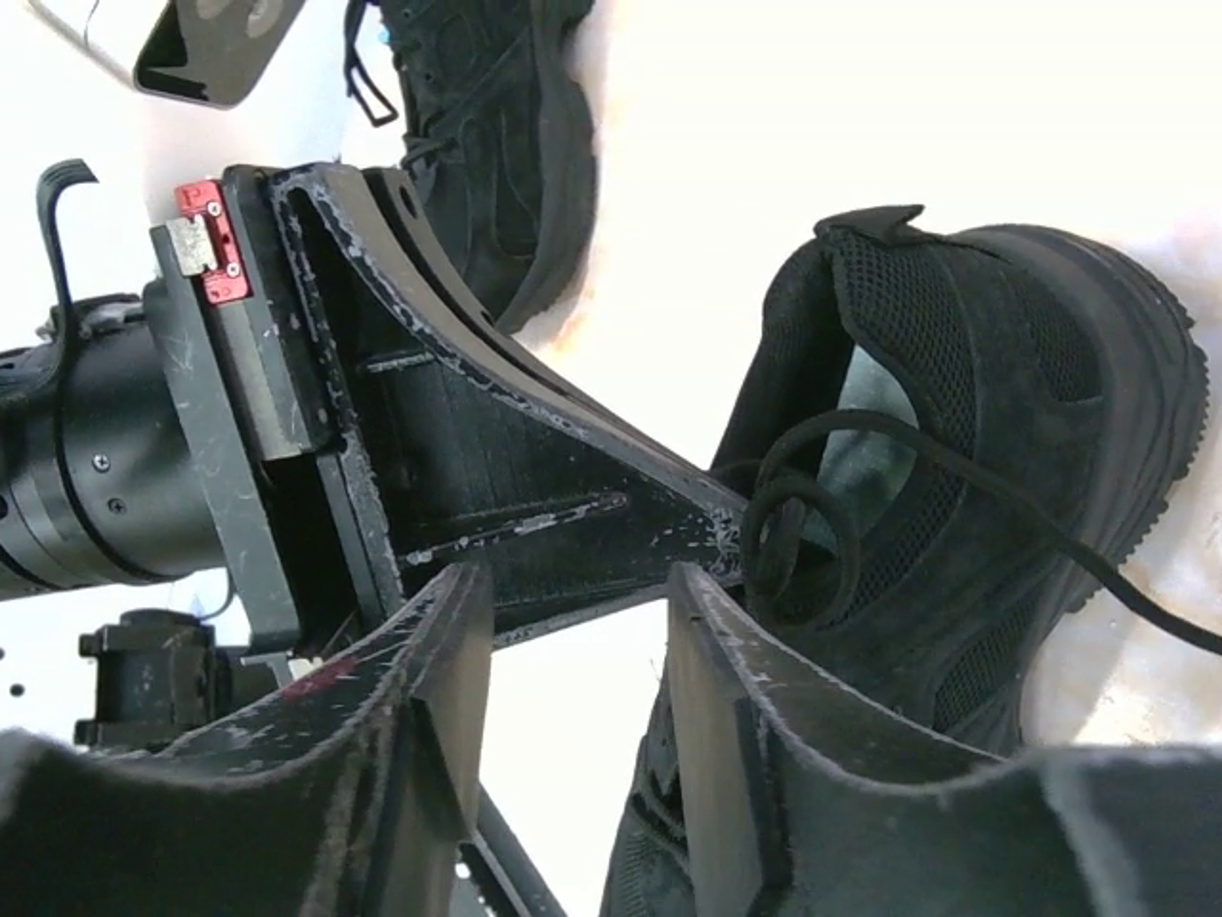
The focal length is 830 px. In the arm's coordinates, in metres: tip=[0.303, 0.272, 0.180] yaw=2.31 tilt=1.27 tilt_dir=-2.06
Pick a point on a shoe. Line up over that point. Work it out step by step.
Shoe: at (497, 163)
Where the gripper would land: (961, 620)
Error right in the picture ≈ -0.171 m
Error up in the picture ≈ 0.218 m
Picture right, in the arm's axes = (cos(yaw), sin(yaw)) = (cos(2.31), sin(2.31)) = (-0.674, 0.739)
Picture up, in the arm's axes = (-sin(yaw), cos(yaw)) = (-0.739, -0.674)
Move = error right × picture right + error up × picture up = -0.171 × (-0.674, 0.739) + 0.218 × (-0.739, -0.674) = (-0.046, -0.273) m
Target = tip + move = (0.303, 0.272) + (-0.046, -0.273) = (0.257, -0.001) m
Distance to move = √((-0.046)² + (-0.273)²) = 0.277 m
Already lined up (within 0.02 m)? 0.277 ≥ 0.02, so no
